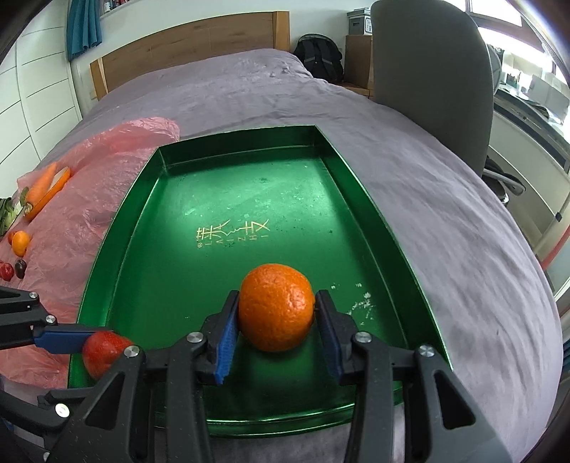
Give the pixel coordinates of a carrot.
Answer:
[41, 185]

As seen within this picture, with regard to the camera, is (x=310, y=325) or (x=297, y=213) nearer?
(x=310, y=325)

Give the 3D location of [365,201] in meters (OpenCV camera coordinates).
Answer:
(0.068, -0.029, 0.161)

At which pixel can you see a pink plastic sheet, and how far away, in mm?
[93, 185], 237 mm

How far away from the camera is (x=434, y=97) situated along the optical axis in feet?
0.954

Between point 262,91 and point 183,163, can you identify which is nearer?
point 183,163

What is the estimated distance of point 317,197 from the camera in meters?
0.203

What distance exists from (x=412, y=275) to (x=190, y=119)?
489 mm

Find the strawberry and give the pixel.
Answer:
(103, 351)

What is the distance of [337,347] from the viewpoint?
0.235 feet

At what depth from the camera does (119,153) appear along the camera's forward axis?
0.305 meters

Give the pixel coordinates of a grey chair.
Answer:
(428, 61)

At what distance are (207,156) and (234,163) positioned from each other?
0.047 metres

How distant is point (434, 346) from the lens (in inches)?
3.37

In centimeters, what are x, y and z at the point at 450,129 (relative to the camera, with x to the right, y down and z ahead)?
(34.0, -21.5, 29.2)

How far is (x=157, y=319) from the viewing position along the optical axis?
0.420 ft

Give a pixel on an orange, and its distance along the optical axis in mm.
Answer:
(276, 306), 93 mm

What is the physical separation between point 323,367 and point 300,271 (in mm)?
68

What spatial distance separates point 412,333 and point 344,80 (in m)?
1.732

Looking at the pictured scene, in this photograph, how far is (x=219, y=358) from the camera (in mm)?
70

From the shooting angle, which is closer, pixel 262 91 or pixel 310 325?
pixel 310 325

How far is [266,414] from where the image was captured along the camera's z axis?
90 mm
